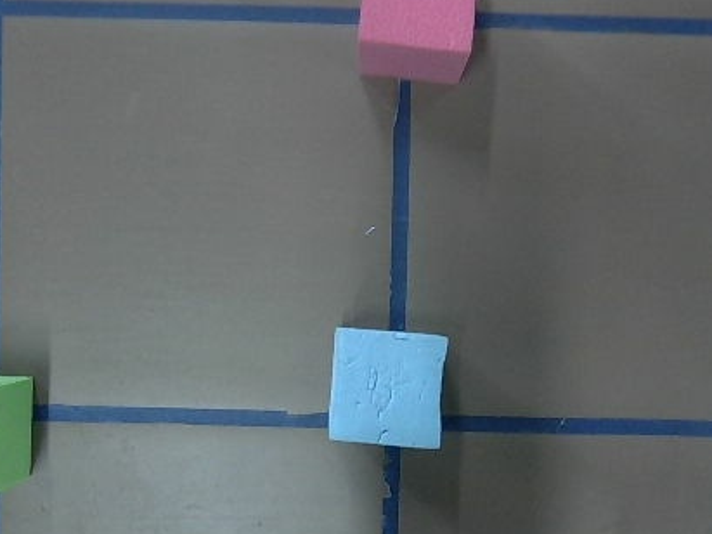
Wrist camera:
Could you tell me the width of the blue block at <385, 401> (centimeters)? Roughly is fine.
6
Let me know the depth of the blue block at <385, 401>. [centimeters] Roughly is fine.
42
